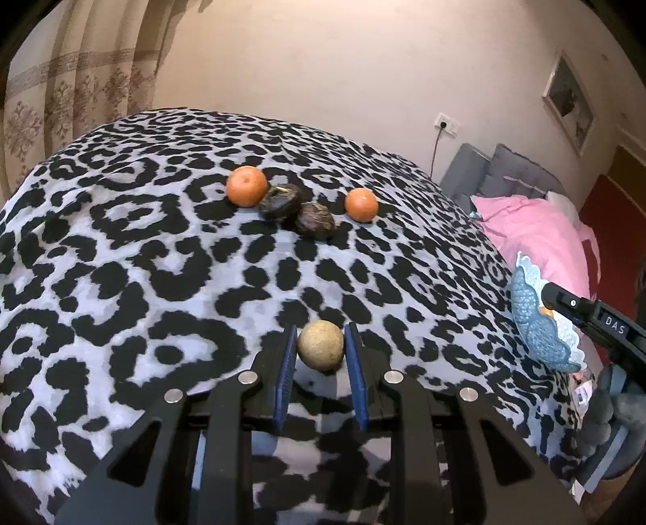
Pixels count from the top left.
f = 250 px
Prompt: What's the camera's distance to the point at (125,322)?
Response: 113 millimeters

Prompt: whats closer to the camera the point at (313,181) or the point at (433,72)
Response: The point at (313,181)

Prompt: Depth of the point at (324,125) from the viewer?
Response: 1078 millimeters

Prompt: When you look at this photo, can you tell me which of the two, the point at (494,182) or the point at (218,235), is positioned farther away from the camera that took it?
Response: The point at (494,182)

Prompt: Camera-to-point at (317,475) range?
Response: 94 millimeters

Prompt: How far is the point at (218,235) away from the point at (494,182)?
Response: 1583 millimeters

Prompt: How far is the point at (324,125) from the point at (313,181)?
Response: 972 millimeters

